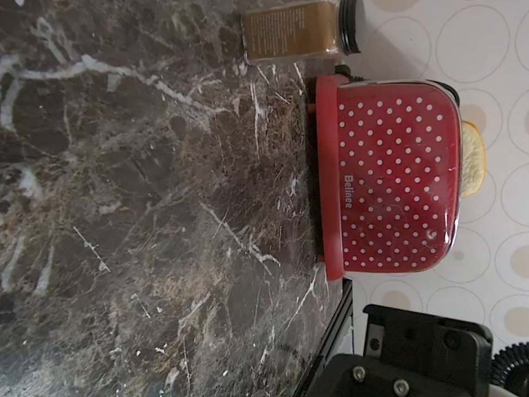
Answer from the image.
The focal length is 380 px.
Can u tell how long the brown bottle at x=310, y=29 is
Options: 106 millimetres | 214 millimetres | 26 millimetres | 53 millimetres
106 millimetres

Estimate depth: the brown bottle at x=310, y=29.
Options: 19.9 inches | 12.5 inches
12.5 inches

